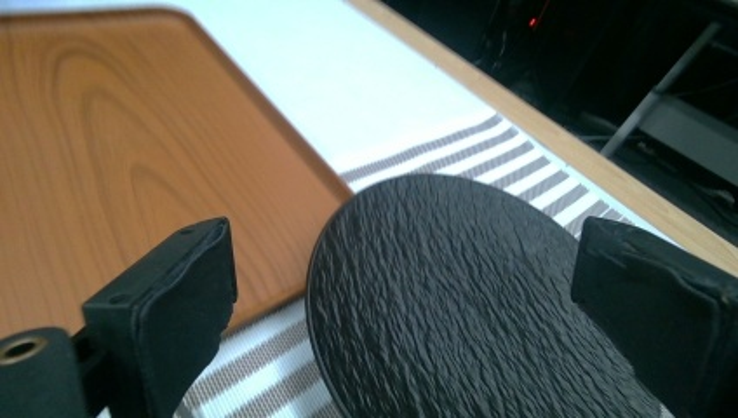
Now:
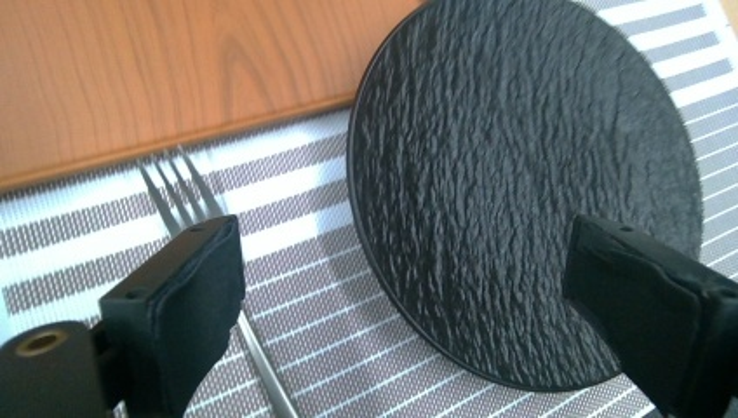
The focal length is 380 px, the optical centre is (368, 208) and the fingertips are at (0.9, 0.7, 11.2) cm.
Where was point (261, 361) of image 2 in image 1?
out of view
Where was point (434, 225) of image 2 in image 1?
[405, 377]
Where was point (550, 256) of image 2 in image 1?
[522, 376]
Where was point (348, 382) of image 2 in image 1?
out of view
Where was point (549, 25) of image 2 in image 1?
[441, 195]
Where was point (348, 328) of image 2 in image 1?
out of view
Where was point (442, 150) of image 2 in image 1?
[392, 309]
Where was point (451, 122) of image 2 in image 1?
[392, 284]
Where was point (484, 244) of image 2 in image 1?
[458, 383]
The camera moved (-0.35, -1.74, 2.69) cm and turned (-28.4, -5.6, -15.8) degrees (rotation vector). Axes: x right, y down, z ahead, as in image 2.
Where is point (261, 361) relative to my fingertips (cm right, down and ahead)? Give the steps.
Same point in image 1: out of view, so can't triangulate
Depth ≈ 16.7 cm
Right of the camera = (x - centre x) · depth / focal length = (261 - 368) · 16.7 / 380 = -4.7 cm
Down from the camera = (y - centre y) · depth / focal length = (361 - 208) · 16.7 / 380 = 6.7 cm
Offset = (right, down, depth) - fingertips = (-4.7, 6.7, 16.7) - (0.9, 0.7, 11.2) = (-5.6, 6.0, 5.5) cm
Between the fingers? no
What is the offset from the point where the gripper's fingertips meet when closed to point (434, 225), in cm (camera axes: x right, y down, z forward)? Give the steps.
Same point in image 1: (405, 377)
Lens distortion: small
Corrected for the turn = (405, 377) rotated by (28.4, 5.6, 15.8) degrees = (419, 190)
Parallax in y = 190 - 225 = -35 px
Pixels from centre = 190 - 208 = -18 px
Depth = (focal length · move down - pixels from centre · move ahead) / parallax = (380 · (-1.74) - (-18) · 2.69) / (-35) = (-661.2 - (-48.42)) / (-35) = -612.78 / (-35) = 17.5 cm
Right of the camera = (x - centre x) · depth / focal length = (434 - 368) · 17.5 / 380 = 3.0 cm
Down from the camera = (y - centre y) · depth / focal length = (225 - 208) · 17.5 / 380 = 0.8 cm
Offset = (right, down, depth) - fingertips = (3.0, 0.8, 17.5) - (0.9, 0.7, 11.2) = (2.1, 0.1, 6.3) cm
Between the fingers? no
